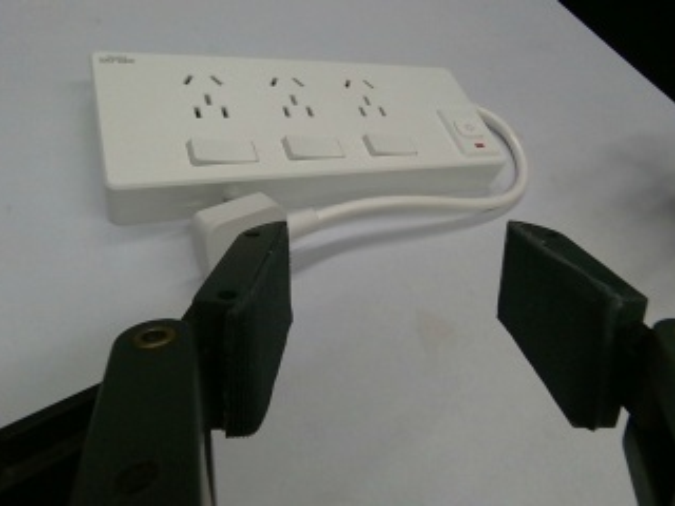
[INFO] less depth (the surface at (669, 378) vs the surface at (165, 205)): surface at (669, 378)
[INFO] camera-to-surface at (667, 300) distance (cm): 27.7
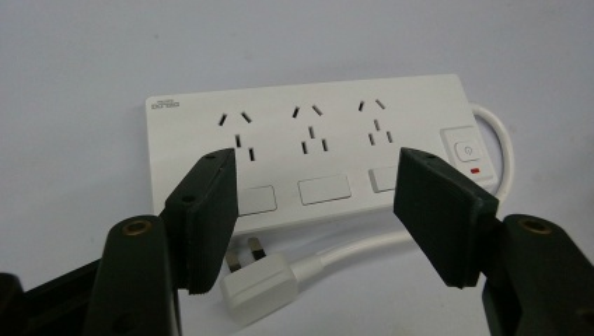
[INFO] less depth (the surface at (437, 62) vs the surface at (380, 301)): surface at (380, 301)
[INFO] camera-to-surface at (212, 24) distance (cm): 22.0
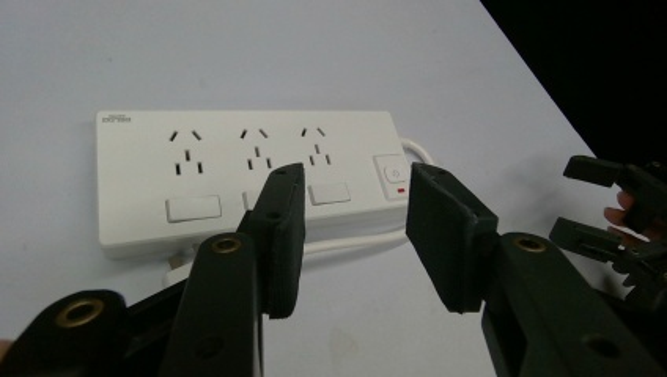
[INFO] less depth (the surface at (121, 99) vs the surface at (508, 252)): surface at (508, 252)
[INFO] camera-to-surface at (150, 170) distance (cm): 19.7
